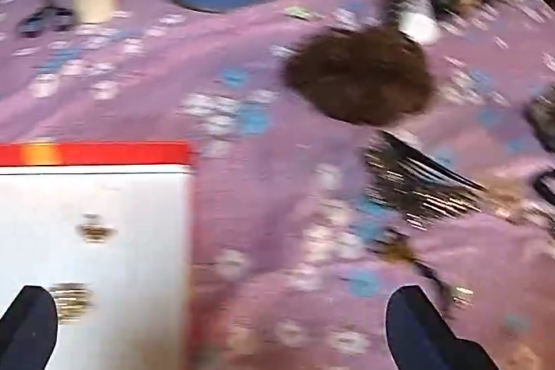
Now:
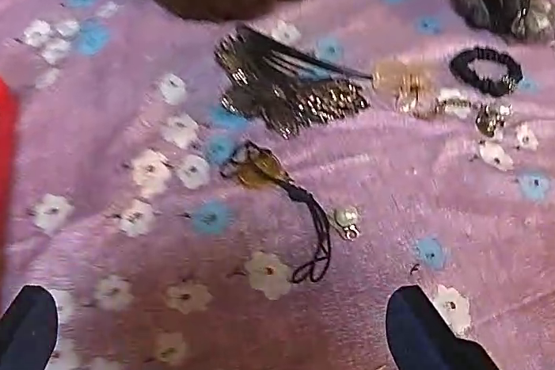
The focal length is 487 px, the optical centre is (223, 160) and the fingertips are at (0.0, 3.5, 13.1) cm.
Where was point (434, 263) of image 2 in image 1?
[517, 330]
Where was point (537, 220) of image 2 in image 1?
out of view
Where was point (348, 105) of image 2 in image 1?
[462, 207]
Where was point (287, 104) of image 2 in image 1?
[419, 201]
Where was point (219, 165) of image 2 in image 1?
[366, 243]
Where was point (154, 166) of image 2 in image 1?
[318, 238]
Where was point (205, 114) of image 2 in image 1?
[354, 201]
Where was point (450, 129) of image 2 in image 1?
[531, 233]
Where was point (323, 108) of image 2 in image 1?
[444, 207]
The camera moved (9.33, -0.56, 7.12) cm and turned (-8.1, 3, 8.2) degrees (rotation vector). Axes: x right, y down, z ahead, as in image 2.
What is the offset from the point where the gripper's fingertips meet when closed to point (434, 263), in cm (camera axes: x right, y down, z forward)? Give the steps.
In image 1: (517, 330)
Lens distortion: too large to triangulate
Depth ≈ 23.2 cm
Right of the camera ≈ 10.9 cm
Down from the camera ≈ 5.3 cm
Offset = (right, down, depth) - fingertips = (10.9, 5.3, 23.2) - (0.0, 3.5, 13.1) = (10.9, 1.8, 10.1) cm
Is that point where the fingertips would close? no
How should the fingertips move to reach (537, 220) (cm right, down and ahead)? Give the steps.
In image 1: out of view, so can't triangulate
Depth ≈ 24.2 cm
Right of the camera ≈ 18.4 cm
Down from the camera ≈ 3.5 cm
Offset = (right, down, depth) - fingertips = (18.4, 3.5, 24.2) - (0.0, 3.5, 13.1) = (18.4, 0.0, 11.1) cm
Is that point where the fingertips would close? no
